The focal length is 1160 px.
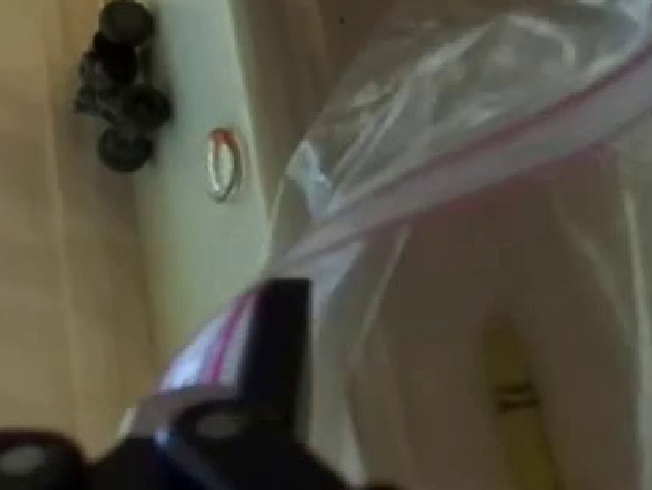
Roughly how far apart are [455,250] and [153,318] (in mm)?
82

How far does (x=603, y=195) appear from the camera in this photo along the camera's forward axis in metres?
0.245

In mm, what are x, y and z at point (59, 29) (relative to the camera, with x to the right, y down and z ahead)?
(-75, -61, 326)

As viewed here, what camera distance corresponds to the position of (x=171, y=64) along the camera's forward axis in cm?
28.4

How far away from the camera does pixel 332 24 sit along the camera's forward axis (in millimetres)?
264

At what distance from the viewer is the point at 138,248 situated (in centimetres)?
30.9

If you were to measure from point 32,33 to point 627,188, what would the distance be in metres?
0.174

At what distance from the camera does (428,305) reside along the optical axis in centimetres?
26.5

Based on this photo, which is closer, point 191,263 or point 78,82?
point 191,263

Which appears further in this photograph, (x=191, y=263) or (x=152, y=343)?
(x=152, y=343)

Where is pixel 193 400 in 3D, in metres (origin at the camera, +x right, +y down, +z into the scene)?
(-0.014, 0.016, 0.122)

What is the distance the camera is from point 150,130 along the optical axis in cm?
28.4

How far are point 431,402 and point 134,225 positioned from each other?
0.100 metres

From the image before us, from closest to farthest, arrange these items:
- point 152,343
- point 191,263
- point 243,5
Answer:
1. point 243,5
2. point 191,263
3. point 152,343

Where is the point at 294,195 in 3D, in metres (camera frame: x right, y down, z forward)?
(-0.006, -0.010, 0.233)

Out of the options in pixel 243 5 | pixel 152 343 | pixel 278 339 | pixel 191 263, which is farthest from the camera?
pixel 152 343

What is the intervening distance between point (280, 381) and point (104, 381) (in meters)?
0.174

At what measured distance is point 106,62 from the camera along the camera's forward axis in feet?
0.947

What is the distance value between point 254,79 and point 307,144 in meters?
0.019

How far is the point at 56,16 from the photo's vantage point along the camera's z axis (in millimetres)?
328

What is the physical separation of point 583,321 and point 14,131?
0.158 m

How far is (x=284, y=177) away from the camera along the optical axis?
23.6 centimetres
